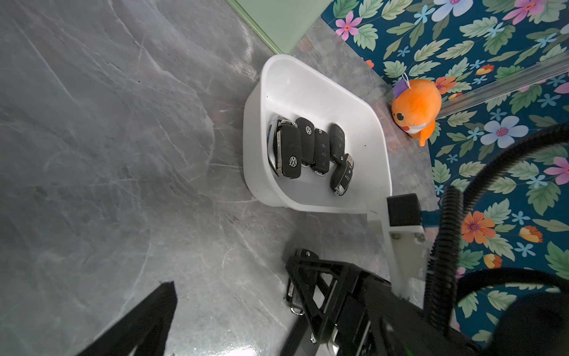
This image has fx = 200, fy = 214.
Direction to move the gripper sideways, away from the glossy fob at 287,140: left.
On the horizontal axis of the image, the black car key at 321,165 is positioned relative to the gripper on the right.
